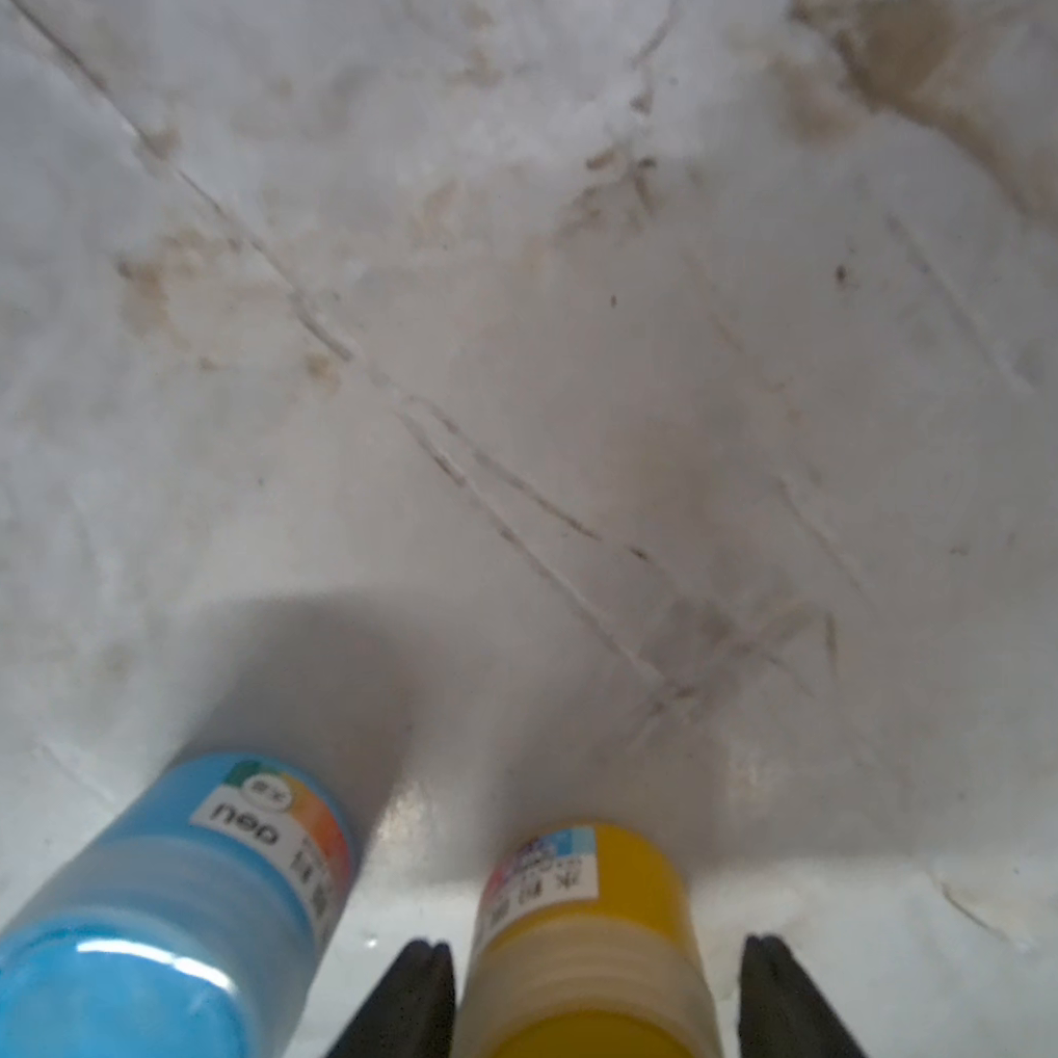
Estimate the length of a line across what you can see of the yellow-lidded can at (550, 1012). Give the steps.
Physical size ≈ 3.1 cm
Opposite edges: (459, 1012), (714, 1012)
Size in pixels = 714 - 459 = 255 px
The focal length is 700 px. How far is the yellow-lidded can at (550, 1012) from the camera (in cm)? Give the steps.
Distance from the camera = focal length × physical size / size in pixels = 700 × 3.1 / 255 = 8.5 cm
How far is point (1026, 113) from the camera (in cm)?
9.0
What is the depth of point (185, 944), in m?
0.076
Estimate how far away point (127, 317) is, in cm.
9.1
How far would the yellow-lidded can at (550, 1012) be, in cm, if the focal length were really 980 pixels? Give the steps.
Distance from the camera = focal length × physical size / size in pixels = 980 × 3.1 / 255 = 11.9 cm
